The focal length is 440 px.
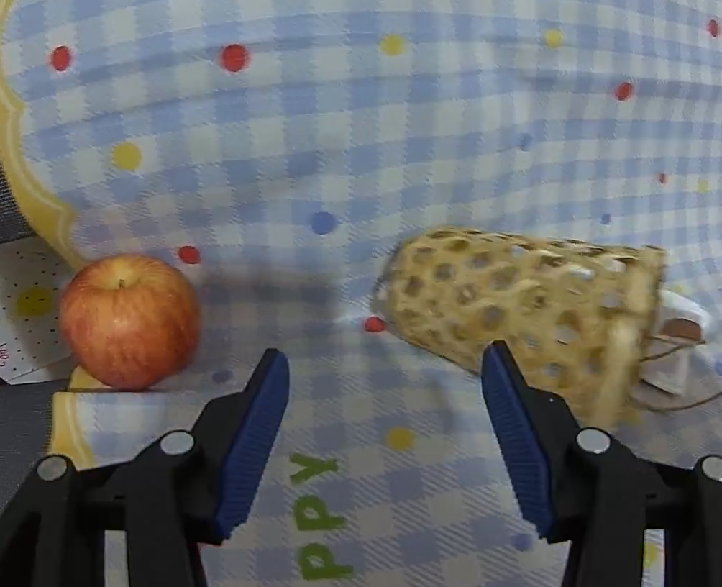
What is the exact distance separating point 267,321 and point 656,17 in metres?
0.34

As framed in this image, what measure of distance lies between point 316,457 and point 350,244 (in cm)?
11.8

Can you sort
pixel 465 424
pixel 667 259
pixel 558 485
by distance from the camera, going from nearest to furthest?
pixel 558 485, pixel 465 424, pixel 667 259

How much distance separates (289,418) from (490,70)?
0.692ft

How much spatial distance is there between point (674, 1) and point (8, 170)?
43.6 centimetres

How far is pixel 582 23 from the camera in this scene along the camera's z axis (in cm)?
20.7

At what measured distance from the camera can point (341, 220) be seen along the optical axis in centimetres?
23.8

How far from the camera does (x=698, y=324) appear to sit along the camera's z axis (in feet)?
0.77

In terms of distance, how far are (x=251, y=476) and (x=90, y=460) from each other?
0.555 ft

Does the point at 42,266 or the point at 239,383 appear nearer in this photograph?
the point at 239,383

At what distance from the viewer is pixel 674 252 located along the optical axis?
30.5cm

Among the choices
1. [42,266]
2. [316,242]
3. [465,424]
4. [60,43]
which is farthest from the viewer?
[42,266]

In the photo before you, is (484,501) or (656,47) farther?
(656,47)

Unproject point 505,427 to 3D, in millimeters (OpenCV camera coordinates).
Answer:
(33, 31, 95)

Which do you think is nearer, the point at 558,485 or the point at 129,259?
the point at 558,485

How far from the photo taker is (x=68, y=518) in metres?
0.06

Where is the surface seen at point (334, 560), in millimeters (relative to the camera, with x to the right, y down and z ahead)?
(-12, 113, 163)

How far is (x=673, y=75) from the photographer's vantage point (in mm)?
238

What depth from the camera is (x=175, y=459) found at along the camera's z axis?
7.4 cm

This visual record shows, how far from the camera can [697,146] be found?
276 mm

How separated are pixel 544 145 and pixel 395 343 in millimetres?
156

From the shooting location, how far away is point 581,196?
0.929 ft

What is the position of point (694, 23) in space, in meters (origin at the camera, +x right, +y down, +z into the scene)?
(0.254, -0.199, 0.217)
